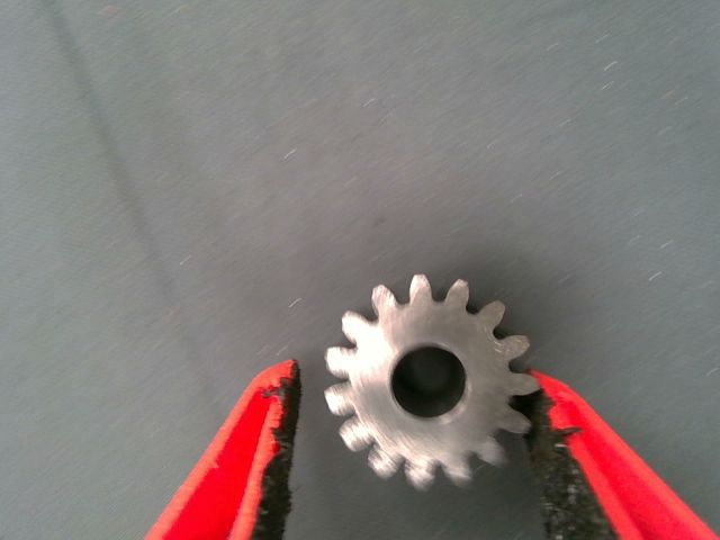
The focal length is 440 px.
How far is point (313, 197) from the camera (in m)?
0.11
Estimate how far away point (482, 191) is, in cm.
10.8
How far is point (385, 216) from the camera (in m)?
0.11
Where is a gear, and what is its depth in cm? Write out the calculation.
Location: (401, 435)
Edges: (330, 410), (511, 359)
Span in pixels = √((511 − 330)² + (410 − 359)²) = 188 px
Real span ≈ 3.8 cm
Depth = focal length × real span / span in pixels = 440 × 3.8 / 188 = 8.9 cm
